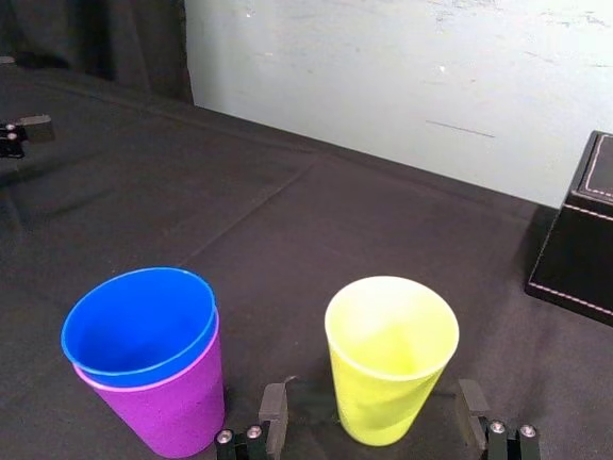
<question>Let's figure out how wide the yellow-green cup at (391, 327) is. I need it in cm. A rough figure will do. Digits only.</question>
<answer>6</answer>
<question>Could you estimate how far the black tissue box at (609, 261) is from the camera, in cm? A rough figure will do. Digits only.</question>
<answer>29</answer>
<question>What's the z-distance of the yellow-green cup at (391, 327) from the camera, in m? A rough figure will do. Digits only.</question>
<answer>0.24</answer>
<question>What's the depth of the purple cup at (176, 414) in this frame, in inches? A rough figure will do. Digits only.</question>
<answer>8</answer>
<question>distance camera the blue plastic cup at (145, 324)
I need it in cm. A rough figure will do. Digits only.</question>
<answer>22</answer>
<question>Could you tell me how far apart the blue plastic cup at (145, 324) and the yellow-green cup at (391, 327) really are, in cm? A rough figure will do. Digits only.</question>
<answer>13</answer>
